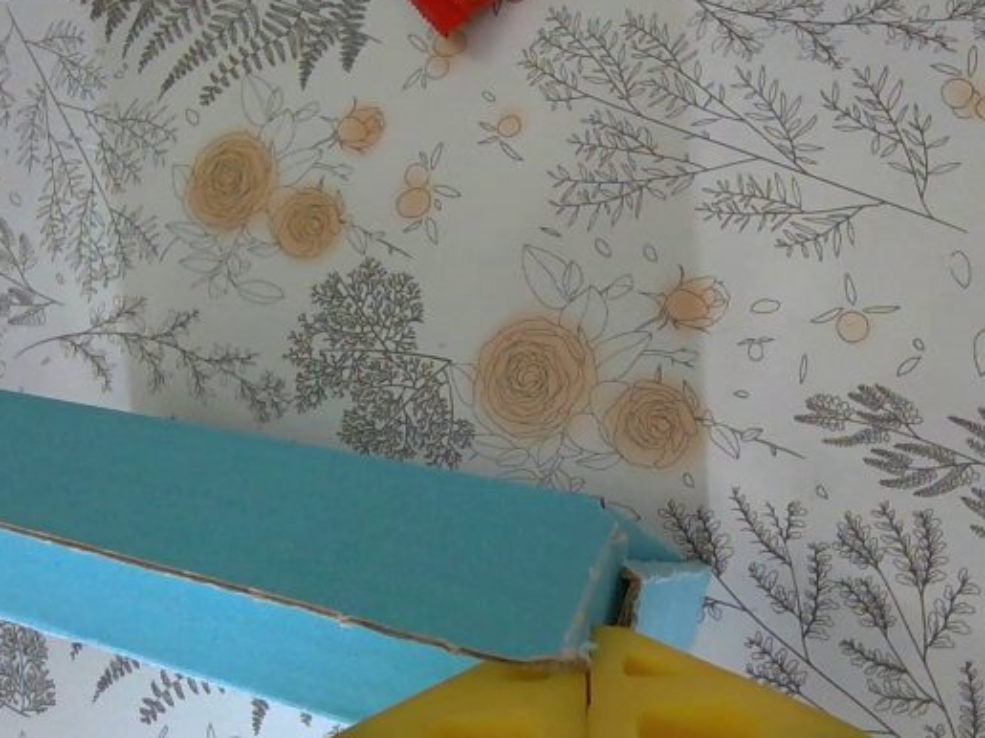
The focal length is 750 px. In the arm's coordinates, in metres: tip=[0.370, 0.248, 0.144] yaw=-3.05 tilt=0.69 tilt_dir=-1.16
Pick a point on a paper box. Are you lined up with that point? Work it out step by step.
Paper box: at (328, 582)
Spot straight below the gripper: (694, 598)
Gap right in the picture ≈ -0.027 m
Gap up in the picture ≈ 0.012 m
Picture right, in the arm's axes = (cos(yaw), sin(yaw)) = (cos(-3.05), sin(-3.05)) = (-0.996, -0.091)
Picture up, in the arm's axes = (-sin(yaw), cos(yaw)) = (0.091, -0.996)
Move = gap right × picture right + gap up × picture up = -0.027 × (-0.996, -0.091) + 0.012 × (0.091, -0.996) = (0.028, -0.009) m
Target = tip + move = (0.370, 0.248) + (0.028, -0.009) = (0.398, 0.239) m
Length of the move = √(0.028² + (-0.009)²) = 0.029 m
Lined up (within 0.02 m)? 0.029 ≥ 0.02, so no
